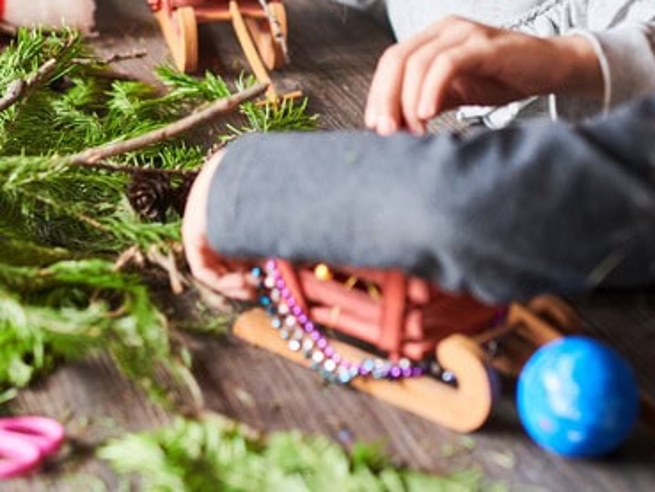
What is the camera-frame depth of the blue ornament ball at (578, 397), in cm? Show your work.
Edges: (515, 397), (640, 397)
Physical size across the line of sight ≈ 6.0 cm
Size in pixels = 640 - 515 = 125 px
Focal length ≈ 1650 px
Depth = focal length · physical size / size in pixels = 1650 · 6.0 / 125 = 79.2 cm
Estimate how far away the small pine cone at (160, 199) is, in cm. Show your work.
Edges: (125, 193), (189, 193)
Physical size across the line of sight ≈ 3.9 cm
Size in pixels = 189 - 125 = 64 px
Depth = focal length · physical size / size in pixels = 1650 · 3.9 / 64 = 100.5 cm
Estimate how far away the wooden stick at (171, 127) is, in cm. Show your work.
Edges: (68, 164), (270, 86)
Physical size across the line of sight ≈ 13.6 cm
Size in pixels = √((270 - 68)² + (164 - 86)²) = 217 px
Depth = focal length · physical size / size in pixels = 1650 · 13.6 / 217 = 103.4 cm
